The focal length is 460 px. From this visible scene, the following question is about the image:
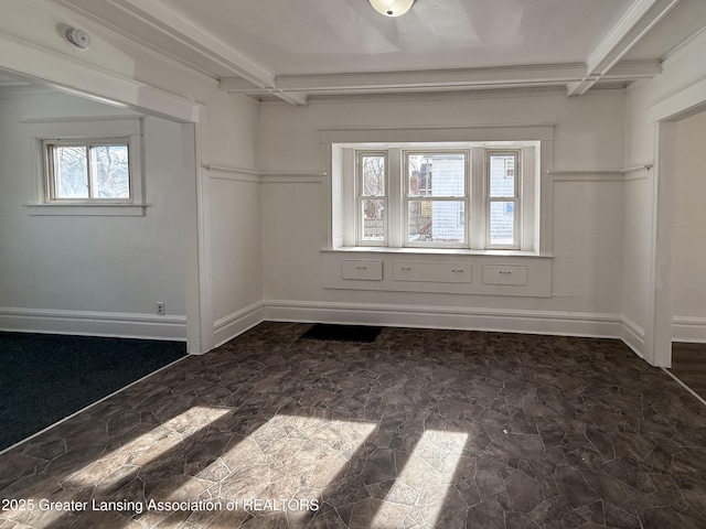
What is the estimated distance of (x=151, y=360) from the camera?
168 inches

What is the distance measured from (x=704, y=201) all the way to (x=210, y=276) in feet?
16.4

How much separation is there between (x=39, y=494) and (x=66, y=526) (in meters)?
0.36

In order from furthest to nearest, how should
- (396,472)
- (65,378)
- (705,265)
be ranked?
(705,265) → (65,378) → (396,472)

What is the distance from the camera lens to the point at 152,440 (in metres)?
2.79

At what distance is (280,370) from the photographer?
3996 mm

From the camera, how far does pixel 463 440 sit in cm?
280

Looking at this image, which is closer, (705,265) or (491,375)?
(491,375)

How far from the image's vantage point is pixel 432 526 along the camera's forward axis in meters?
2.05

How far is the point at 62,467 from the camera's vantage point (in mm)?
2492

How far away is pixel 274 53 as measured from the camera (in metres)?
3.88

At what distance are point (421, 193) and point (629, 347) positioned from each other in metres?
2.80

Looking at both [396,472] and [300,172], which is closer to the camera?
[396,472]

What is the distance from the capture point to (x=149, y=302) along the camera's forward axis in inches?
196

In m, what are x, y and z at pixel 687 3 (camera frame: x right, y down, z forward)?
(2.01, -1.57, 2.77)

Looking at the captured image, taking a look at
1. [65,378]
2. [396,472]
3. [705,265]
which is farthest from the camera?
[705,265]

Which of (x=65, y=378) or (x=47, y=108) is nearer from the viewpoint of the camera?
(x=65, y=378)

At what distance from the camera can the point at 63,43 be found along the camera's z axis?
110 inches

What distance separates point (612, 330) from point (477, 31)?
3.41 meters

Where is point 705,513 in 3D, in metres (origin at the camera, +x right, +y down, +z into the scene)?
(1.62, 1.14, 2.12)

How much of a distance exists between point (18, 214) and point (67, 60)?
317cm

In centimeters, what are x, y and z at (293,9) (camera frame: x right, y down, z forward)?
(-39, -168, 302)

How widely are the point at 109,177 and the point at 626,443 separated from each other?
5.25 meters
